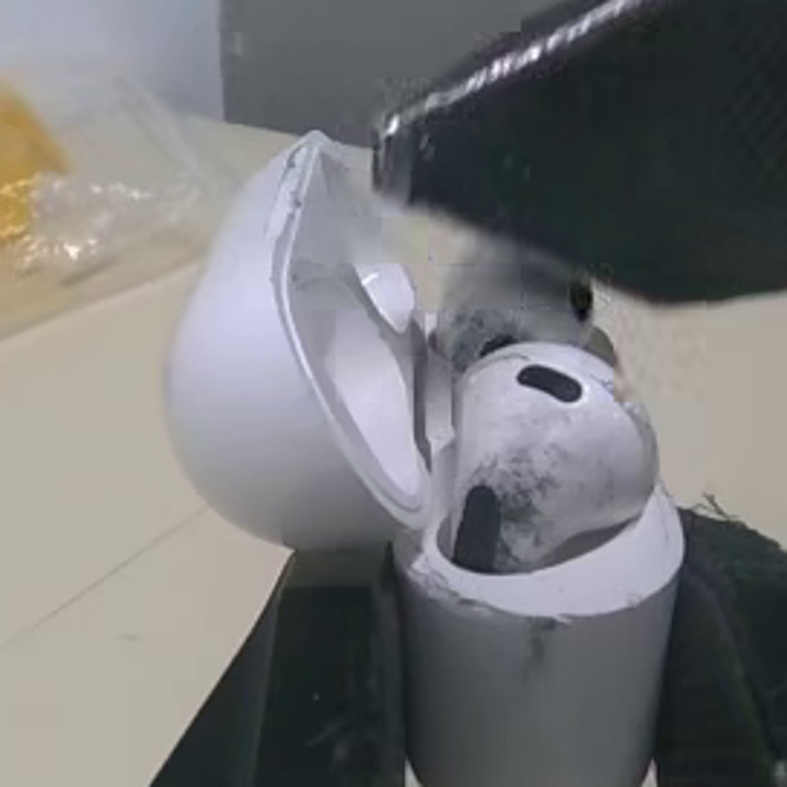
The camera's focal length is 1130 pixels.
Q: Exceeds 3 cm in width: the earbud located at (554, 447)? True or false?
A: False
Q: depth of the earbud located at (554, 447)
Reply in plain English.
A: The z-distance from the camera to the earbud located at (554, 447) is 75 mm.
